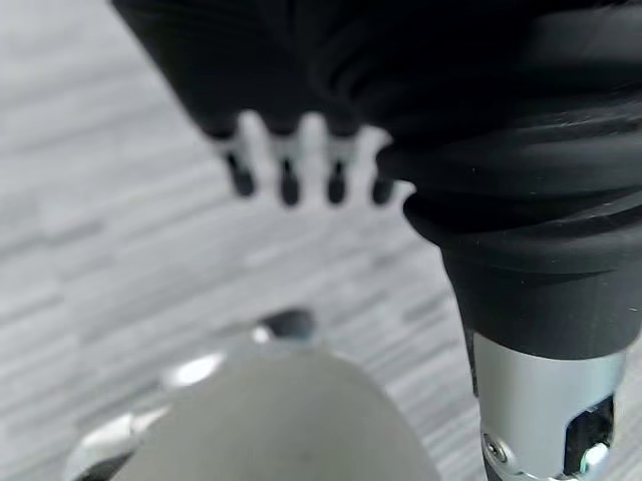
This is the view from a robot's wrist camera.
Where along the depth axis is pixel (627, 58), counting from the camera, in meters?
It's roughly 0.069 meters from the lens.
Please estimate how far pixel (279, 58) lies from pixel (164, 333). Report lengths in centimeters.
About 52.8 centimeters apart.
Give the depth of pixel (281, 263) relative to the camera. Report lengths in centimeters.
57.9 centimeters or so.
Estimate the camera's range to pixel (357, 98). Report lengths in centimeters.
Somewhere near 10.6 centimeters.
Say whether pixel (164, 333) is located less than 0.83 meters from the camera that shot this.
yes
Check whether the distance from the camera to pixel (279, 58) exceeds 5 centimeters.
yes
